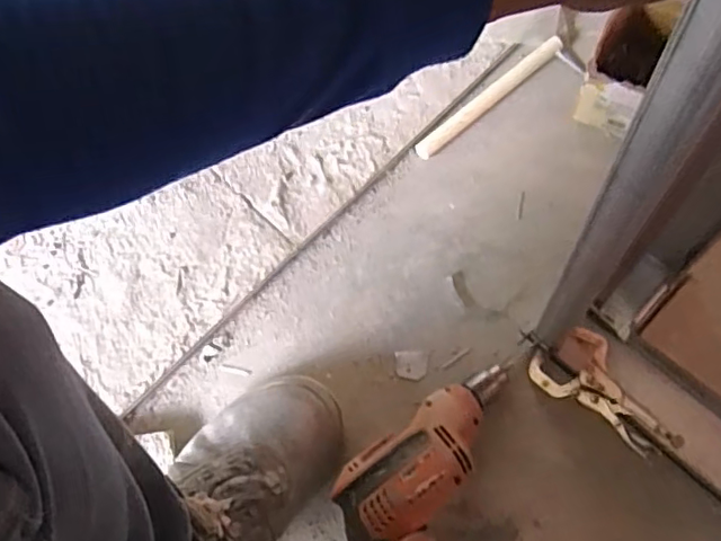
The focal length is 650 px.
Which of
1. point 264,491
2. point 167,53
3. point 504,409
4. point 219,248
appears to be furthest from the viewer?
point 219,248

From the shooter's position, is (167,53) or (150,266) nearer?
(167,53)

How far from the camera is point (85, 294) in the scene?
74.0 centimetres

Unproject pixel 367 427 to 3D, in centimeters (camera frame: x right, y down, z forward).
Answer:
(0.7, 16.1, 67.1)

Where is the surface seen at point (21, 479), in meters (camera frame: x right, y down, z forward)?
(-0.128, 0.079, 0.245)

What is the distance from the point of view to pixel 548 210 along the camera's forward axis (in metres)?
0.751

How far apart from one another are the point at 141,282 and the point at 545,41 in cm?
57.4

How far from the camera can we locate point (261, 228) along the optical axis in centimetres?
75.0

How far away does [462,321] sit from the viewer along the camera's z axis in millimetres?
707

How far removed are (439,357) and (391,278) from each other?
0.345 feet

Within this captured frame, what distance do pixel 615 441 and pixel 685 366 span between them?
0.113 meters

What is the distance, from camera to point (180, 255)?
2.450 ft

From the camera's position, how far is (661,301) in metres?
0.685

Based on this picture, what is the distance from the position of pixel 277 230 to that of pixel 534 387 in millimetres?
329

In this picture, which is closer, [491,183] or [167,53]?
[167,53]

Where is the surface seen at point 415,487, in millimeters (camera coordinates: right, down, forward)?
(49, 193, 584)

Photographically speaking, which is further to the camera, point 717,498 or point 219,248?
point 219,248

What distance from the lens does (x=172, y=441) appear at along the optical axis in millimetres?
678

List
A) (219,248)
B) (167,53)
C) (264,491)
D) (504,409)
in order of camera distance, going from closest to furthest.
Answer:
(167,53) < (264,491) < (504,409) < (219,248)

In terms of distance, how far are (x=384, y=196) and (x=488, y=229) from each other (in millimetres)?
127

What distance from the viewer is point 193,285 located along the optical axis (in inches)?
28.76

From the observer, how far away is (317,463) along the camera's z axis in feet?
2.069

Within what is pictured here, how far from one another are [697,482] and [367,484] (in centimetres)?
31.2
